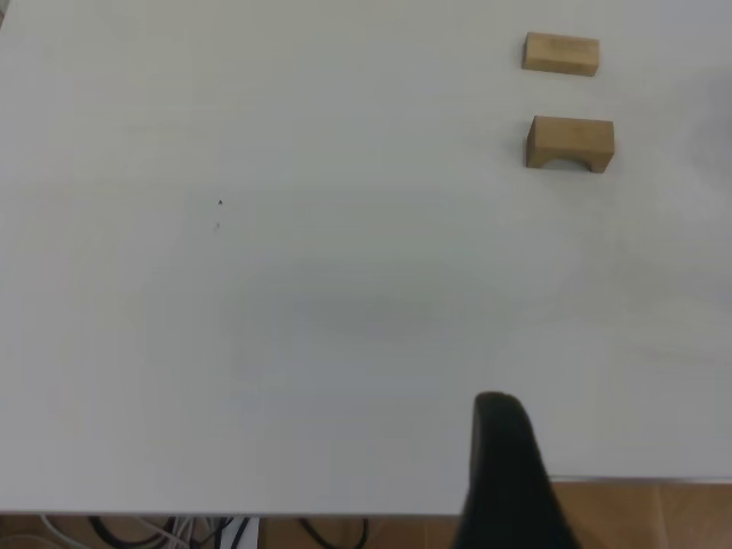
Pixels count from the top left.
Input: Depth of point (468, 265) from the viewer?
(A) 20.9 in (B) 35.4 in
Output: A
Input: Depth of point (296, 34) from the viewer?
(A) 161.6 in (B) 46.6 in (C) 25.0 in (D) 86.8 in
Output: C
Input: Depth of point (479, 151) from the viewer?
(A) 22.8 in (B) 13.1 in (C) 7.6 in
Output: A
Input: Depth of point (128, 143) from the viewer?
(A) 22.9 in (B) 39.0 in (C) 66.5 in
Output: A
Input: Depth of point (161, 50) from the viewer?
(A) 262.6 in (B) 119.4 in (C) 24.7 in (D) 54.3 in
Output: C
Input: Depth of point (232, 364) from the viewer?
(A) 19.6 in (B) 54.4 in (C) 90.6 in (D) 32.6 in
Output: A
